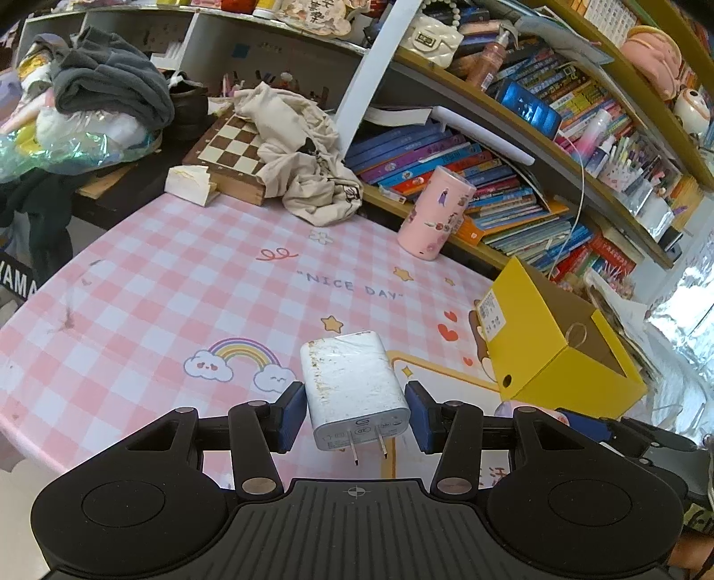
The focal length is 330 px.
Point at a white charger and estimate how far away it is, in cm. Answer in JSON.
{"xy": [355, 397], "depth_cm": 13.4}
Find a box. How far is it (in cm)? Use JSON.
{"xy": [554, 349], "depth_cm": 33.4}
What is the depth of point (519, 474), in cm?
6.0
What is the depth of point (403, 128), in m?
0.61
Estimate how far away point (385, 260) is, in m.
0.54
